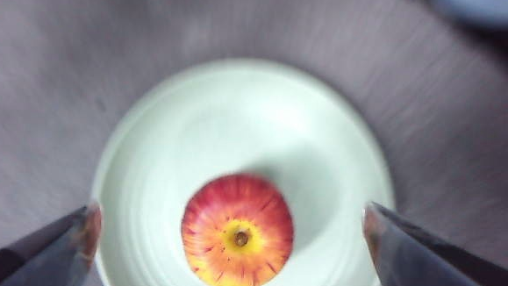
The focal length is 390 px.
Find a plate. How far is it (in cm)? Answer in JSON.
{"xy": [210, 130], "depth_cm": 28.6}
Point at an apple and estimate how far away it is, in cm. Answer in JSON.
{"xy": [238, 232], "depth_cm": 21.8}
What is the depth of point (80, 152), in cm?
29.9
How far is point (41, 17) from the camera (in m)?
0.315
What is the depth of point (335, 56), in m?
0.295
